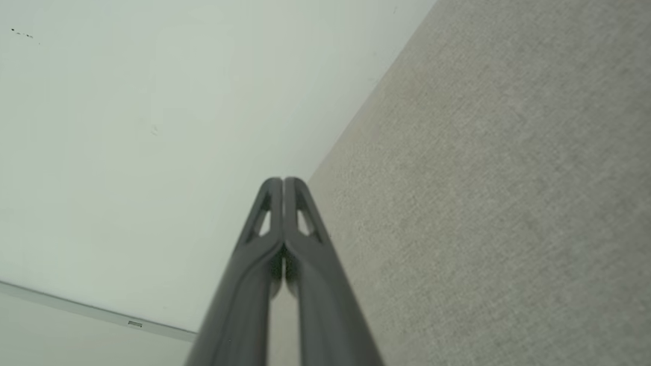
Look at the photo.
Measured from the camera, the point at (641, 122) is 6.4 inches away.
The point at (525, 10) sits 9.7 inches from the camera.
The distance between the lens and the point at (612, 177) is 6.6 inches.
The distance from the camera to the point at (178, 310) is 41.0 inches.
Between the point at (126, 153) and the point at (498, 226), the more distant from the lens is the point at (126, 153).
